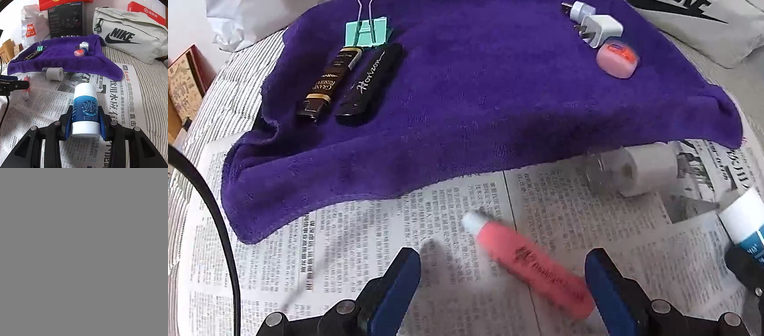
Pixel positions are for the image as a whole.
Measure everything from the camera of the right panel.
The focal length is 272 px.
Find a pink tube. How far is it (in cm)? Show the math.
Location: (534, 267)
Opposite edges: (517, 278), (540, 247)
Apparent span = √((540 - 517)² + (278 - 247)²) = 39 px
Physical span ≈ 1.8 cm
Distance from the camera = focal length · physical span / apparent span = 272 · 1.8 / 39 = 12.6 cm
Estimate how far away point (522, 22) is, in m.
0.226
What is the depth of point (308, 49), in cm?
16.8
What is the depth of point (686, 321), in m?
0.060
